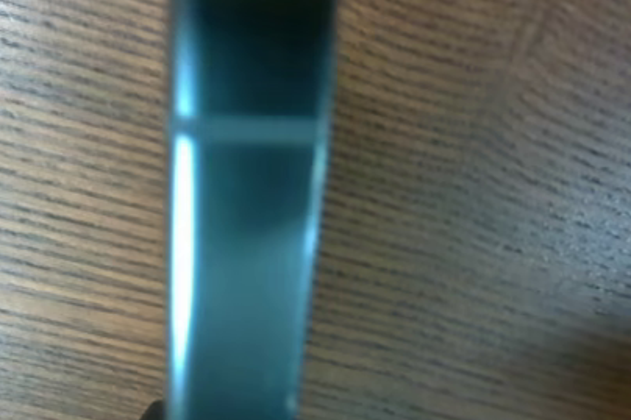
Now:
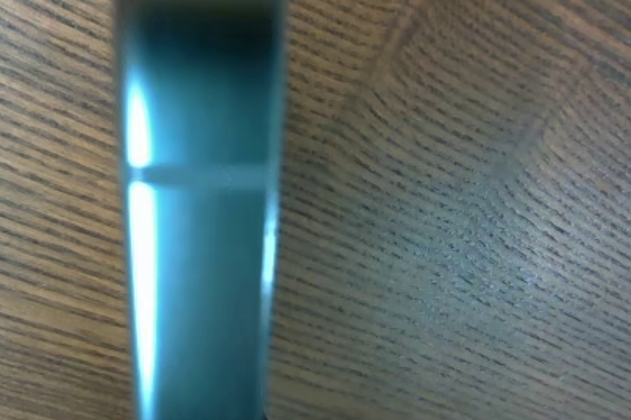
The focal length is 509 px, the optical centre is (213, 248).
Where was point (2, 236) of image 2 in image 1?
out of view
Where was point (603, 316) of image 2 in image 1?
out of view
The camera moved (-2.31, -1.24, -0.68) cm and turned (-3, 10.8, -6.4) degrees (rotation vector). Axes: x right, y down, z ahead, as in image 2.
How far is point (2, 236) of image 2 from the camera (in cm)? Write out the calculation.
Match in image 1: out of view, so can't triangulate
Depth by eye: about 9.8 cm
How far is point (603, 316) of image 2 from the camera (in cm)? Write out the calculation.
Match in image 1: out of view, so can't triangulate
Depth by eye: about 12.6 cm
